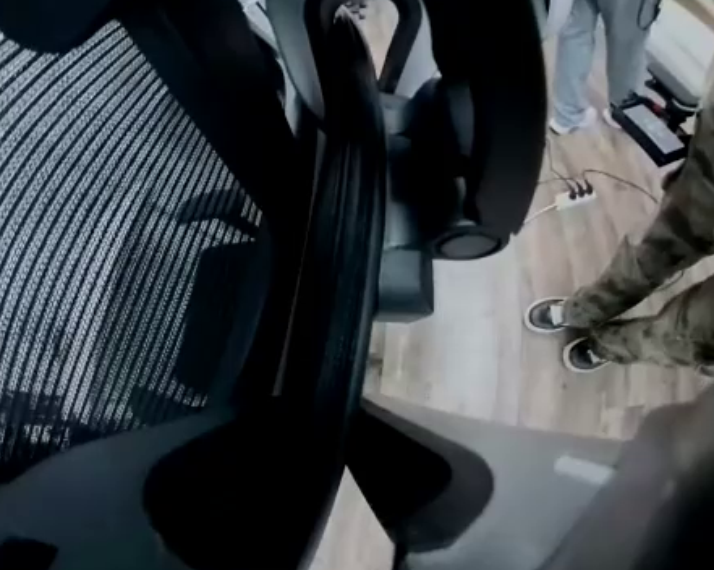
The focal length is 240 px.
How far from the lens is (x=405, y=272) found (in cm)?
18.4

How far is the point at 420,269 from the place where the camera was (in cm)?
18.6

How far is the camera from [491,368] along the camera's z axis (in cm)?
78.6

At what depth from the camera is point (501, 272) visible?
863mm

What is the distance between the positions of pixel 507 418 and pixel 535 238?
2.119 ft

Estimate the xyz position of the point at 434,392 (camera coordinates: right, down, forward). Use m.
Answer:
(0.280, 0.376, 0.824)

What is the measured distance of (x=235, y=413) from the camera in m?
0.063

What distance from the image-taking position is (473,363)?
2.660 ft

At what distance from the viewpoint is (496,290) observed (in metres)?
0.852

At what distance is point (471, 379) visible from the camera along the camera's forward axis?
797mm

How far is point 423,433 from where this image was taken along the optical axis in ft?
0.219

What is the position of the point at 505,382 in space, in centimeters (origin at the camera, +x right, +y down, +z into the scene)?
(50.9, 32.6, 75.5)

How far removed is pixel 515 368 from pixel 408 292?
31.93 inches

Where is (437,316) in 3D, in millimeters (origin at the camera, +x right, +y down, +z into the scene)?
(299, 116, 898)
